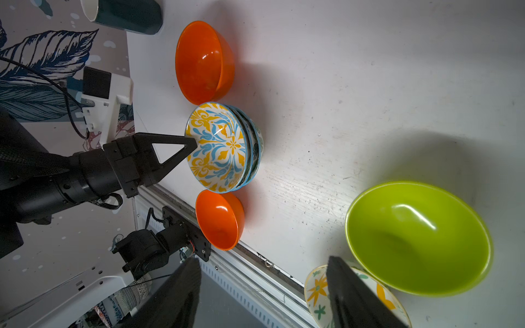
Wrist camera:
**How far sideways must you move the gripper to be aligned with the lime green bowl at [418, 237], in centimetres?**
Approximately 17.5 centimetres right.

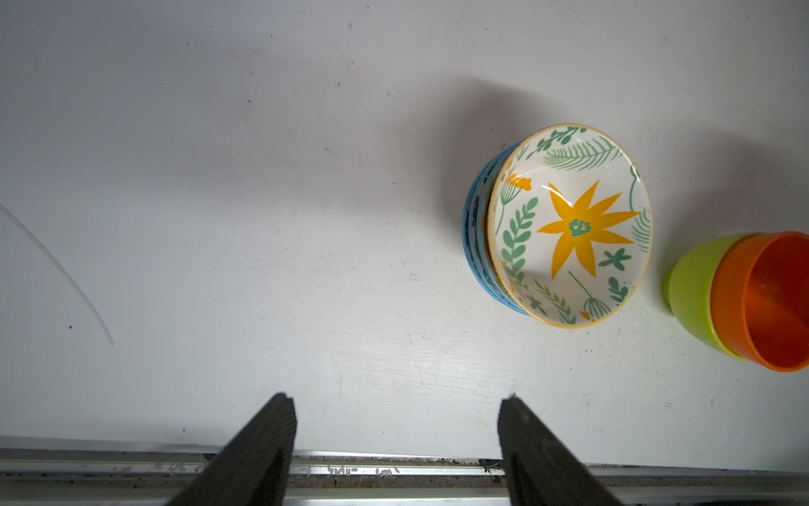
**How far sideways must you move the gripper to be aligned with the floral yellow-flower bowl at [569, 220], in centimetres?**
Approximately 13.5 centimetres right.

